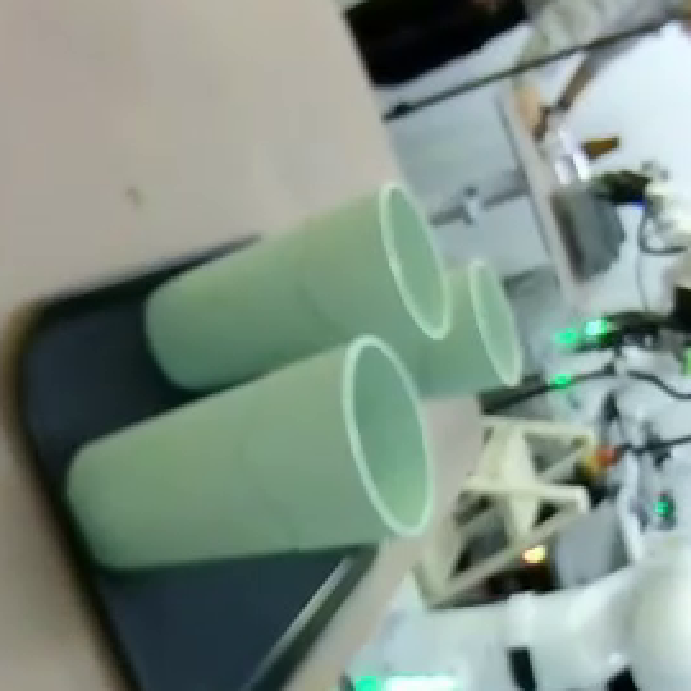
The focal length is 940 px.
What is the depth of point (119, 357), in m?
0.511
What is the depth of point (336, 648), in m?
0.646
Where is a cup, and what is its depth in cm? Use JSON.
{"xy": [305, 456], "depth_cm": 37.3}
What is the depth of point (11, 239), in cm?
45.6
